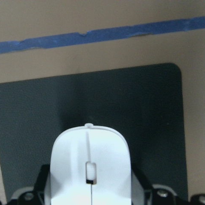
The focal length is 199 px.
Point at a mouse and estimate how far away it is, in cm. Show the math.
Pixel: (89, 166)
Opposite edges: (50, 164), (130, 164)
Span in pixels = 130 - 50 = 80 px
True span ≈ 5.5 cm
Depth = focal length × true span / span in pixels = 199 × 5.5 / 80 = 13.7 cm
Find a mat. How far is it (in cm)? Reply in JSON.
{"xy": [22, 111], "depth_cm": 17.5}
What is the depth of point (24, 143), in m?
0.178
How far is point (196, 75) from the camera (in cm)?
17.3
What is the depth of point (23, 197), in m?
0.107
